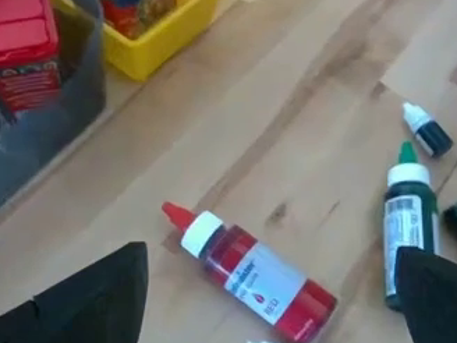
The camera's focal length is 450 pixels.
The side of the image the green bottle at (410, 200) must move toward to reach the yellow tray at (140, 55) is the left.
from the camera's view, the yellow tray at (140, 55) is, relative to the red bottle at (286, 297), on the left.
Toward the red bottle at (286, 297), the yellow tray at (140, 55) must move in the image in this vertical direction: down.
